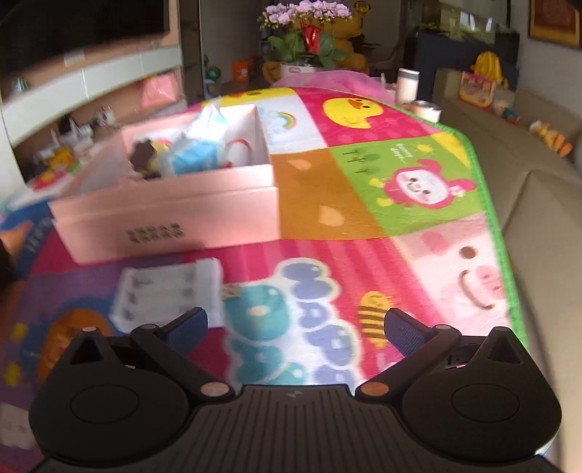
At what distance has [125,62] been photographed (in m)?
1.189

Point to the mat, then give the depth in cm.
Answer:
(364, 204), 29.9 cm

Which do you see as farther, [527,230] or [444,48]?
[444,48]

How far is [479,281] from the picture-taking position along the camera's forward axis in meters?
0.211

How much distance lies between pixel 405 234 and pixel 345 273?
9.2 centimetres

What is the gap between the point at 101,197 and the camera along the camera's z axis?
16.1cm

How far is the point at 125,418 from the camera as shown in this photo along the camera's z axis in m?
0.040

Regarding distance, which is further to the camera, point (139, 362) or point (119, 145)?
point (119, 145)

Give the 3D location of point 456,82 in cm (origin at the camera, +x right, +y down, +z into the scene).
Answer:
(108.1, -109.2, 134.2)

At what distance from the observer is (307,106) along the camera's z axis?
17.92 inches

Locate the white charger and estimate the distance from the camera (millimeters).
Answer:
(171, 291), 177 millimeters

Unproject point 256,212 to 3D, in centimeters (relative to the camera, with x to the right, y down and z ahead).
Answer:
(-2.8, -2.4, 19.9)

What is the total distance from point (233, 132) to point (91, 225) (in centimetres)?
22.2

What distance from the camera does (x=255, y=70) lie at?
3.842 m

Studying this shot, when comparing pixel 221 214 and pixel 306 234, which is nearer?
pixel 221 214

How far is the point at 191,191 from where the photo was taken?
177 millimetres

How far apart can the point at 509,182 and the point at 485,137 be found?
30.4cm

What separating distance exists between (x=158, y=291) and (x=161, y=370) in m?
0.130

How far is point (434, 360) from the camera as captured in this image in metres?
0.067
